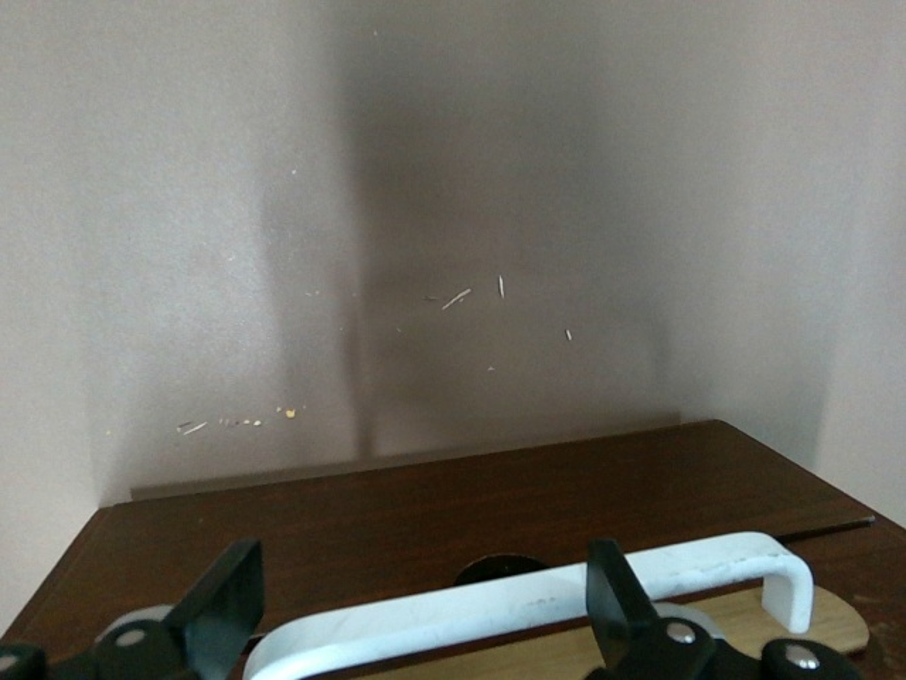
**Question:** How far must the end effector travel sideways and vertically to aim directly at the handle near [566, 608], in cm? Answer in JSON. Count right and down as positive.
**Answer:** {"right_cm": 4.0, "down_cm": 0.6}

